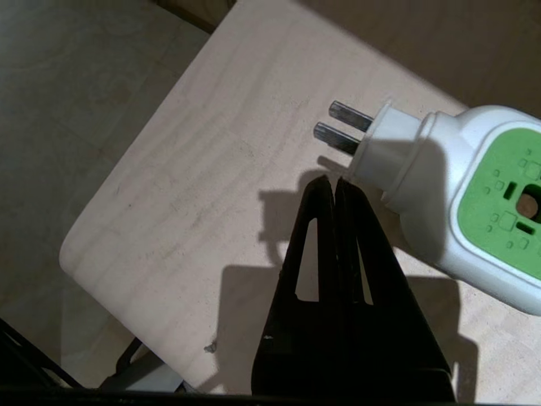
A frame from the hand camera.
Q: Depth-wise, point (76, 25) or point (207, 91): which comes first?
(A) point (207, 91)
(B) point (76, 25)
A: A
Q: Depth-wise, the pale table seen at (165, 186) or point (92, 143): which comes first?
(A) point (92, 143)
(B) the pale table seen at (165, 186)
A: B
Q: Depth-wise, point (148, 241) or point (454, 75): which comes first?
(A) point (148, 241)
(B) point (454, 75)
A: B
